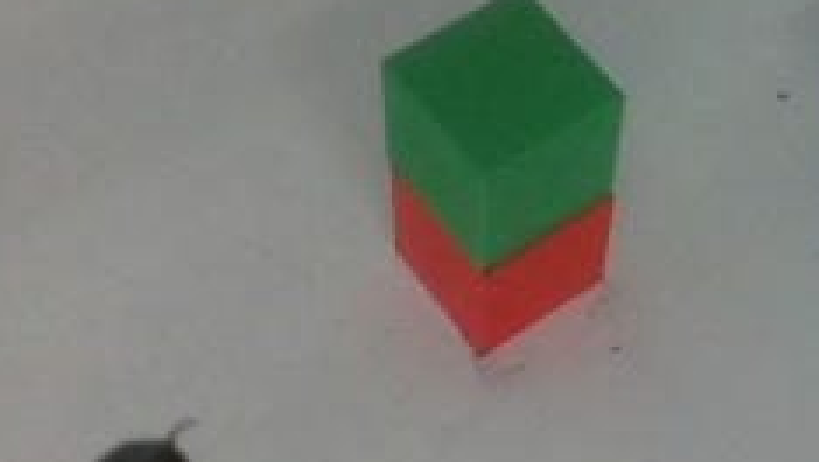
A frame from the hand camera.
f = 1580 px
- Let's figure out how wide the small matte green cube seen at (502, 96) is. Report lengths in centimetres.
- Something like 6.7 cm.
